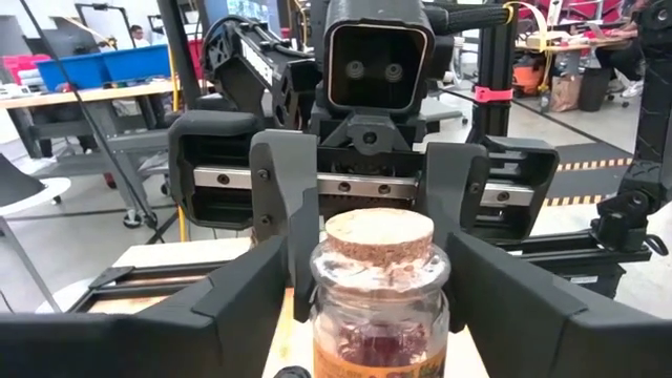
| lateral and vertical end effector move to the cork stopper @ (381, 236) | 1 millimeter right, 15 millimeters up |
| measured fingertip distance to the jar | 25 millimeters |
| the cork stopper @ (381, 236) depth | 87 millimeters |
